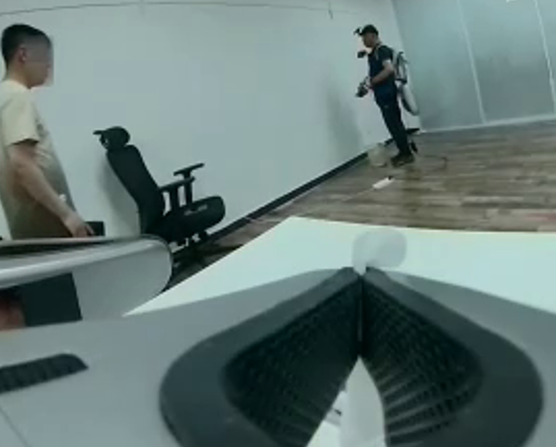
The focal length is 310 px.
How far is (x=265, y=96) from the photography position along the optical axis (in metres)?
2.98

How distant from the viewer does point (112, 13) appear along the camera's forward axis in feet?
6.75

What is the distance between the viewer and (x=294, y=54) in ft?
10.22

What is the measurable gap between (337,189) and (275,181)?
631mm

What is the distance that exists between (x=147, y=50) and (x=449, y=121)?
397.9 centimetres

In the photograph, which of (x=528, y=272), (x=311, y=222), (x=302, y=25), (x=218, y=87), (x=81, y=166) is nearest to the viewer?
(x=528, y=272)

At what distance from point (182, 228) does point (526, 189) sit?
7.768 ft

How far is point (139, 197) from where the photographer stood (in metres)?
2.06

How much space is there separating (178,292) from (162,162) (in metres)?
2.15

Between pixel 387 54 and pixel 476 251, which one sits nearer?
pixel 476 251

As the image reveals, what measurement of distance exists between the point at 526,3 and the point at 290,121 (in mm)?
3372

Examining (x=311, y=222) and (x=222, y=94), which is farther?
(x=222, y=94)

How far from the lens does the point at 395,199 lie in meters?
2.44

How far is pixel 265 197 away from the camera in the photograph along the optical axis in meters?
3.12

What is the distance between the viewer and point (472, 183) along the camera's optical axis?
2.19 meters

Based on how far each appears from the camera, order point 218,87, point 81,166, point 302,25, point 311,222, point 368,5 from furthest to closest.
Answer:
point 368,5 > point 302,25 > point 218,87 > point 81,166 > point 311,222

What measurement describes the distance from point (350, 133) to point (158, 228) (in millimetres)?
2578

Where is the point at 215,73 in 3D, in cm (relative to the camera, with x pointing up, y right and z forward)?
(130.5, -61.4, 265.2)

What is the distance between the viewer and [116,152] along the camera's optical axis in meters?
1.99

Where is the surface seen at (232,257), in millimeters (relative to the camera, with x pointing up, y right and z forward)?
(-69, -91, 665)

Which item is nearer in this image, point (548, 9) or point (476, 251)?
point (476, 251)

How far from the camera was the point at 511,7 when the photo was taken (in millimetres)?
2530

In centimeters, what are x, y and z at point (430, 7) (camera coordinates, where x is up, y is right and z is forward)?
(299.5, 208.7, 331.2)
